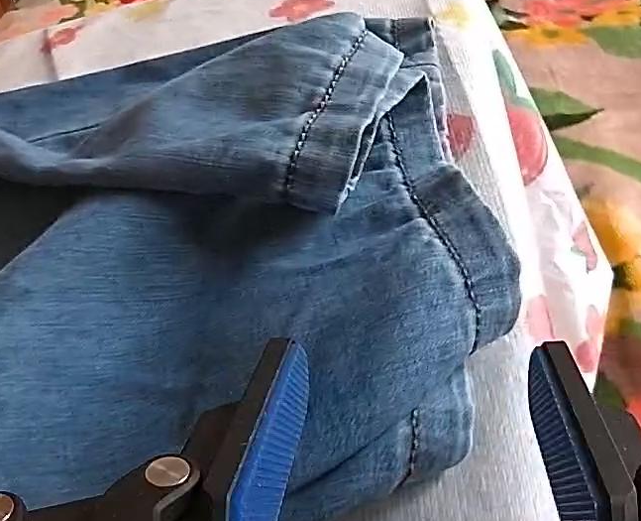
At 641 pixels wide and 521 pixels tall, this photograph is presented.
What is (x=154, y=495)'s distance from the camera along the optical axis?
0.075 meters

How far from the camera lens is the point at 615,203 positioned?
38.5cm

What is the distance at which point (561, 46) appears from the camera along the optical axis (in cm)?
54.9

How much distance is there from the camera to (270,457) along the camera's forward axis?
94 millimetres

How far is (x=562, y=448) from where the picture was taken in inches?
3.54

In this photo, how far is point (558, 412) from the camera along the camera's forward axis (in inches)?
3.63

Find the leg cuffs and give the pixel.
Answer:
(381, 160)

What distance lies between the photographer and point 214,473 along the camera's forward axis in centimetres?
8.0

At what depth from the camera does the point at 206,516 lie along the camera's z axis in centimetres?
7.6
